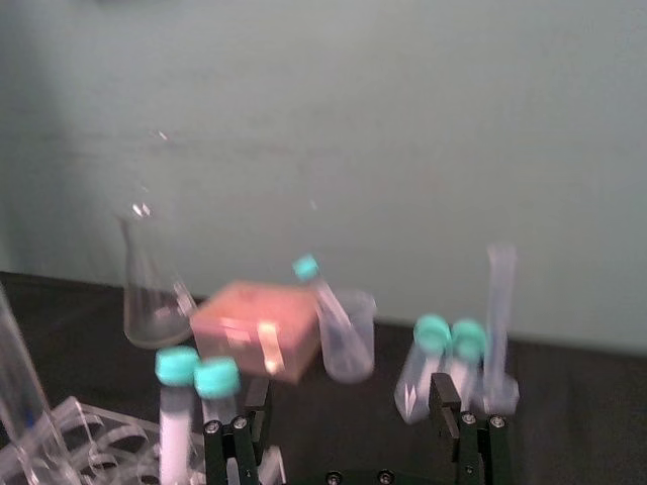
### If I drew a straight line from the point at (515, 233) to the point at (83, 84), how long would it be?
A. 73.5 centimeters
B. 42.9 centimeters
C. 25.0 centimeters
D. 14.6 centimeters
A.

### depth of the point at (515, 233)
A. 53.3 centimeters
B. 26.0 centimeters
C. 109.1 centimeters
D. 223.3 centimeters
A.

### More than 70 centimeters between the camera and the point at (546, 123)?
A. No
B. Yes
A.

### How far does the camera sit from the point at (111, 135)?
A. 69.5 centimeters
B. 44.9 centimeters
A.

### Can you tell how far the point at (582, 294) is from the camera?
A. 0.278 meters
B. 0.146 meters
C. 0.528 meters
C.

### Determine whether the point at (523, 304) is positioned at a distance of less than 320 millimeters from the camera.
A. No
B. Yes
A.

